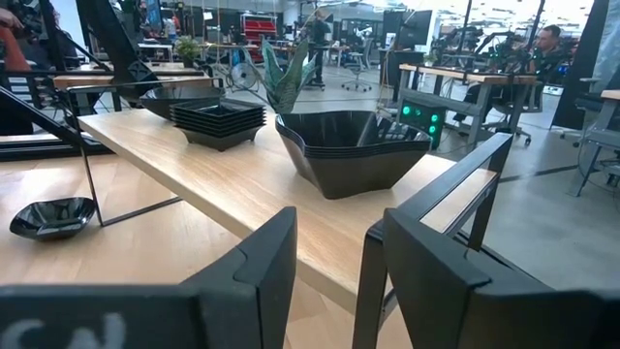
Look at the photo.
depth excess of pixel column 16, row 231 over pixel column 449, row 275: 300 millimeters.
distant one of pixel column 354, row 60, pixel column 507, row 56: Pixel column 354, row 60.
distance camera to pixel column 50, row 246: 352 millimeters.
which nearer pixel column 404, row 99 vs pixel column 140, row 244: Pixel column 140, row 244.
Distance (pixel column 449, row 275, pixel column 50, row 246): 435 millimeters.
